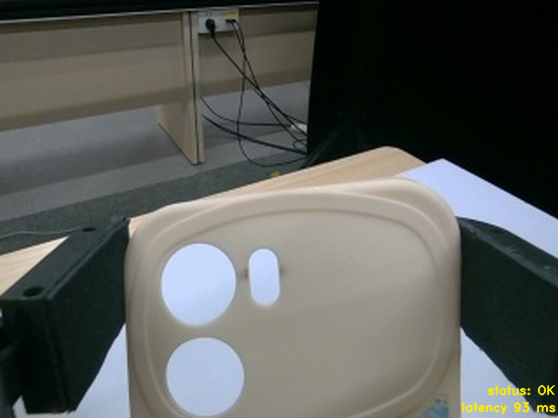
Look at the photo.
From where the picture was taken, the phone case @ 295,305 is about 0.09 m away.
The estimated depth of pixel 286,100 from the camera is 2.42 m.
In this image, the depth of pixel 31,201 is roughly 1.53 m.
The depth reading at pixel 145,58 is 1.45 m.
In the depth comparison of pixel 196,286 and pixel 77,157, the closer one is pixel 196,286.
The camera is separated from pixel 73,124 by 2.14 m.
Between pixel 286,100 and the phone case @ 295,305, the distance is 2.44 m.
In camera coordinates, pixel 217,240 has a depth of 0.09 m.
